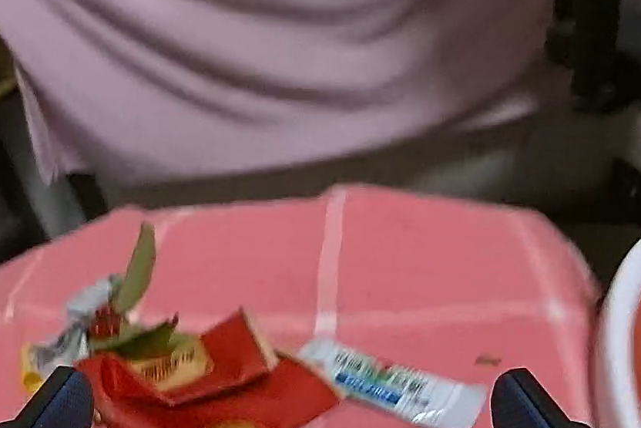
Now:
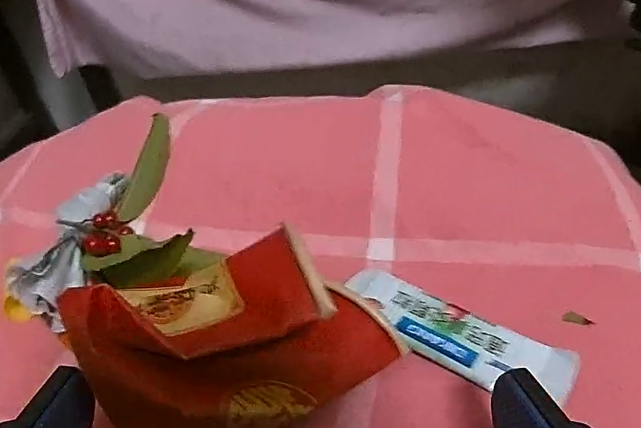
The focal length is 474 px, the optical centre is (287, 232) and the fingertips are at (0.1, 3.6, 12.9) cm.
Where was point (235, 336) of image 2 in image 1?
[208, 387]
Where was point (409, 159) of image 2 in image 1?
[349, 249]
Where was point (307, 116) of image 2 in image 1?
[267, 219]
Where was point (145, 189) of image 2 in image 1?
[137, 286]
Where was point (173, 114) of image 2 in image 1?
[157, 222]
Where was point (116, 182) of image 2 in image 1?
[112, 281]
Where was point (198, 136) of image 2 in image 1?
[178, 240]
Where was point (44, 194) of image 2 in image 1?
[50, 292]
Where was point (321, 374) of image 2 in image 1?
[276, 414]
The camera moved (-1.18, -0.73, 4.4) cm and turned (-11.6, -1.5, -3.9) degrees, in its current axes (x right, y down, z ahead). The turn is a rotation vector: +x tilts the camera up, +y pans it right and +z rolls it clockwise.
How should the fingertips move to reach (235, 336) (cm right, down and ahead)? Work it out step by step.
Same point in image 1: (208, 387)
Lens distortion: too large to triangulate
Depth by eye: about 11.3 cm
Right of the camera = (x - centre x) * depth / focal length = (235 - 287) * 11.3 / 474 = -1.2 cm
Down from the camera = (y - centre y) * depth / focal length = (336 - 232) * 11.3 / 474 = 2.5 cm
Offset = (right, down, depth) - fingertips = (-1.2, 2.5, 11.3) - (0.1, 3.6, 12.9) = (-1.3, -1.1, -1.6) cm
Between the fingers? maybe
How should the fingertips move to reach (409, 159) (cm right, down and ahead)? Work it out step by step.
Same point in image 1: (349, 249)
Lens distortion: too large to triangulate
Depth by eye: about 18.9 cm
Right of the camera: about 5.0 cm
Down from the camera: about -3.0 cm
Offset = (right, down, depth) - fingertips = (5.0, -3.0, 18.9) - (0.1, 3.6, 12.9) = (4.9, -6.6, 6.0) cm
Between the fingers? no
